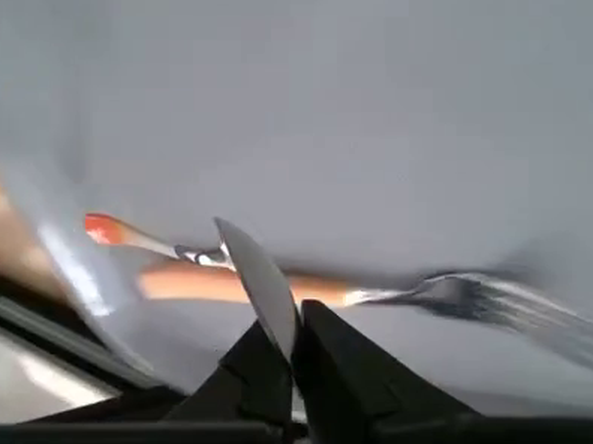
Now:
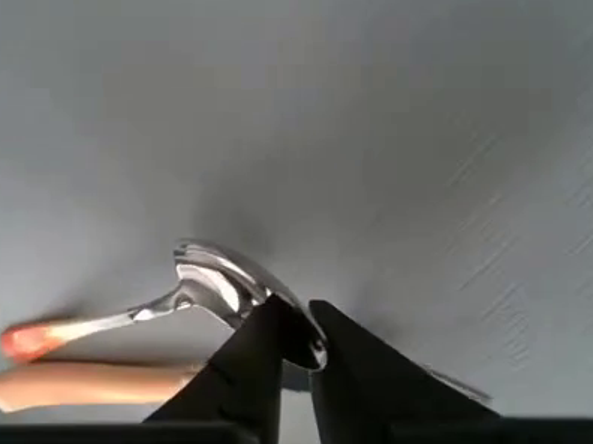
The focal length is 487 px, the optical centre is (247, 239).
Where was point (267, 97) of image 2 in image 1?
[497, 78]
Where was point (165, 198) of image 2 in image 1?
[381, 147]
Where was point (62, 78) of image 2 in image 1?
[328, 49]
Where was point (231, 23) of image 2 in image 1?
[486, 23]
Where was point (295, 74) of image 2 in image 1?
[526, 63]
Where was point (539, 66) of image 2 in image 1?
out of view
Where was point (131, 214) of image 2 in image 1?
[345, 158]
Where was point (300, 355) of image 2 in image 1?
on the gripper
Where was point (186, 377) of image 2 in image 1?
[347, 295]
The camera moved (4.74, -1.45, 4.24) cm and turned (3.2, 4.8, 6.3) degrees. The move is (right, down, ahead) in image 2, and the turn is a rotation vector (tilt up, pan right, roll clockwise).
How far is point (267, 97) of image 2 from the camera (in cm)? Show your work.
Match in image 1: (497, 78)
Lens distortion: small
Corrected for the turn = (497, 78) rotated by (-3.2, -4.8, -6.3) degrees = (427, 90)
Disparity in x = 427 - 267 = 160 px
Pixels from centre = 427 - 247 = 180 px
Depth = (focal length × move right - pixels from centre × move ahead) / disparity = (487 × 4.74 - 180 × 4.24) / 160 = (2308.38 - 763.2) / 160 = 1545.18 / 160 = 9.7 cm
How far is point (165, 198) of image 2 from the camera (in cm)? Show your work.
Match in image 1: (381, 147)
Lens distortion: small
Corrected for the turn = (381, 147) rotated by (-3.2, -4.8, -6.3) degrees = (328, 165)
Disparity in x = 328 - 165 = 163 px
Pixels from centre = 328 - 247 = 81 px
Depth = (focal length × move right - pixels from centre × move ahead) / disparity = (487 × 4.74 - 81 × 4.24) / 163 = (2308.38 - 343.44) / 163 = 1964.94 / 163 = 12.1 cm
